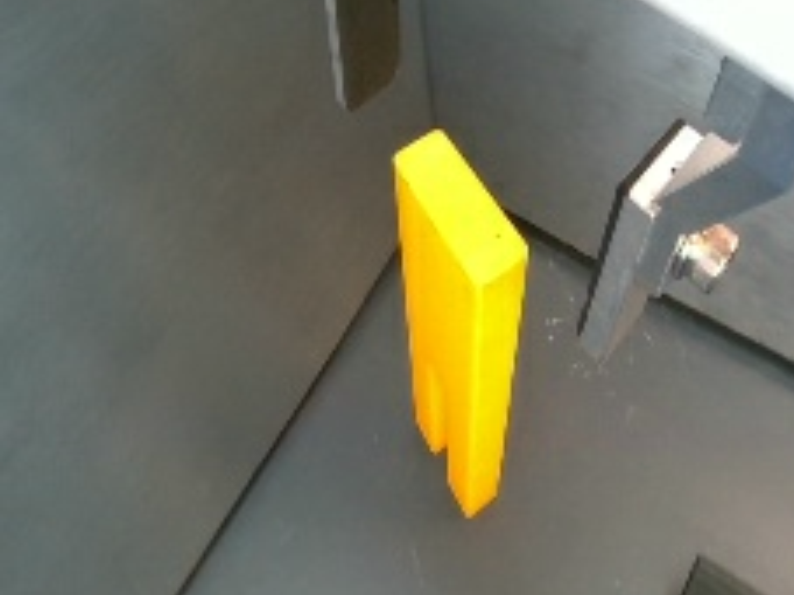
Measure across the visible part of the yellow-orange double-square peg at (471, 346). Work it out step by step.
Physical size ≈ 14.6 cm
Edges: (455, 153), (485, 502)
Size in pixels = √((485 − 455)² + (502 − 153)²) = 350 px
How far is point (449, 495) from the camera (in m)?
0.291
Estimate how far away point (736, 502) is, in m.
0.285
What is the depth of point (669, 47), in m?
0.323
